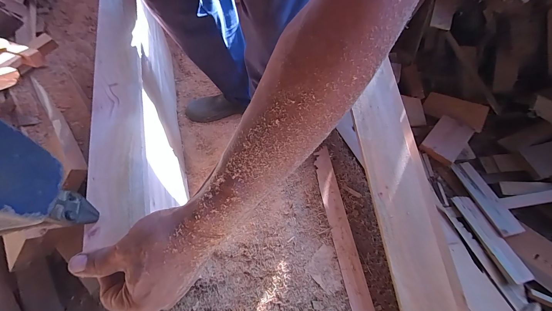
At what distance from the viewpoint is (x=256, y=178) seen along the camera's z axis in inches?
7.07

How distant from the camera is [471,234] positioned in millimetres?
710

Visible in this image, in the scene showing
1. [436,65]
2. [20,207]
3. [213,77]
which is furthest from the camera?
[436,65]

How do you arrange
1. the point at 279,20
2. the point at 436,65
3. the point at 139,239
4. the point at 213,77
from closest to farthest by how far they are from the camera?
the point at 139,239
the point at 279,20
the point at 213,77
the point at 436,65

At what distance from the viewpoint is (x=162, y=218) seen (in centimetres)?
19.7

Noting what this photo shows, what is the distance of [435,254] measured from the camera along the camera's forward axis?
566 millimetres

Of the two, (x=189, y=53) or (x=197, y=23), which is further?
(x=189, y=53)

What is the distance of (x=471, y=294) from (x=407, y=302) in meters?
0.224

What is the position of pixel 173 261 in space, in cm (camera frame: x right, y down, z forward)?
(-8.0, 8.2, 18.8)

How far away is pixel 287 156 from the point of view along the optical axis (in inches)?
6.93

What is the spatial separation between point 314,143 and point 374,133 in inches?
20.68

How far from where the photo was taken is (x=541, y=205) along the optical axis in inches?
30.45

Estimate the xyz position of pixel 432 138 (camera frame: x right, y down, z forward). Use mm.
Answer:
(563, -62, 871)

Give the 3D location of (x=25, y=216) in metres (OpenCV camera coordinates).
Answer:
(-0.159, 0.039, 0.153)

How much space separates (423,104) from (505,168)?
0.346 m

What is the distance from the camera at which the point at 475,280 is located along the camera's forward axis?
0.653 metres

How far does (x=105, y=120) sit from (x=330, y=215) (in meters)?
0.602

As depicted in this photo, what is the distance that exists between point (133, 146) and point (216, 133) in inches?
22.46

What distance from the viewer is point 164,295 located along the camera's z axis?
0.636 ft

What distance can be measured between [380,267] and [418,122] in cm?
56.7

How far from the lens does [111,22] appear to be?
39.9cm

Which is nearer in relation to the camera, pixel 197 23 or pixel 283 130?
pixel 283 130

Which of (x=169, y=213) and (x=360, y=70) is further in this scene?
(x=169, y=213)
